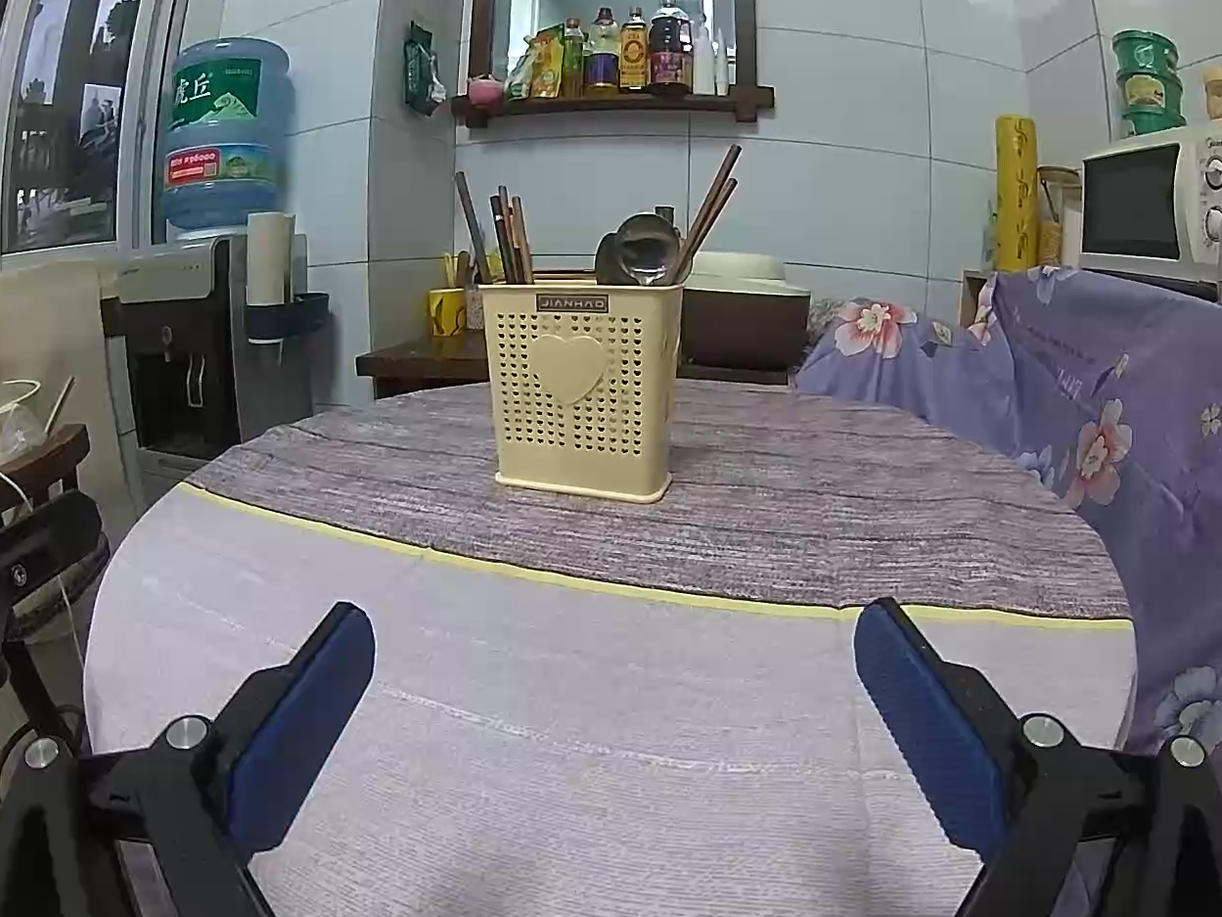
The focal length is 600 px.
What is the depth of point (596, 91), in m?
1.22
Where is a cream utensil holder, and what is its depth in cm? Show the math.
Location: (582, 361)
Edges: (490, 390), (671, 395)
Size in pixels = √((671 - 490)² + (395 - 390)²) = 181 px
True size ≈ 13.6 cm
Depth = focal length × true size / size in pixels = 600 × 13.6 / 181 = 45.1 cm
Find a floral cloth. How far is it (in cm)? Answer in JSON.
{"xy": [1120, 365], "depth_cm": 62.4}
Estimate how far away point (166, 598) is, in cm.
27.6
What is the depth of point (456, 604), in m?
0.31
